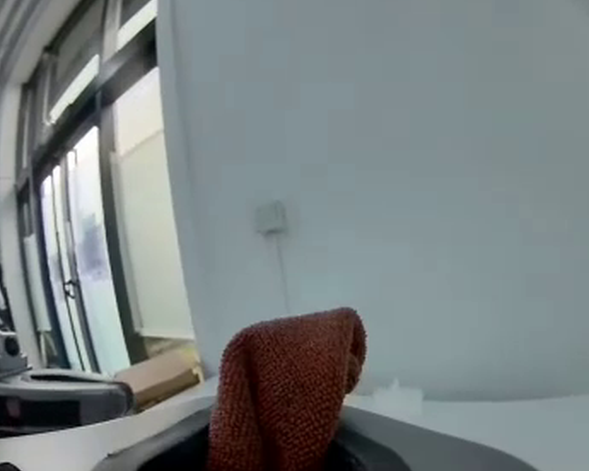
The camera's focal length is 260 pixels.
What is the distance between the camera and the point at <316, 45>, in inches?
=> 28.5 inches
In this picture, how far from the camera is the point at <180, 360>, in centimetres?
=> 80.2 centimetres
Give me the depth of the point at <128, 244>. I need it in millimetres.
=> 1563 millimetres
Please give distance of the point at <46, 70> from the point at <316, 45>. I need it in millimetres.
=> 4085 millimetres
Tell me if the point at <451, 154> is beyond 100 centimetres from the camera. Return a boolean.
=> False
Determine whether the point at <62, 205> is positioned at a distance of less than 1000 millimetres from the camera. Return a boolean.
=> False
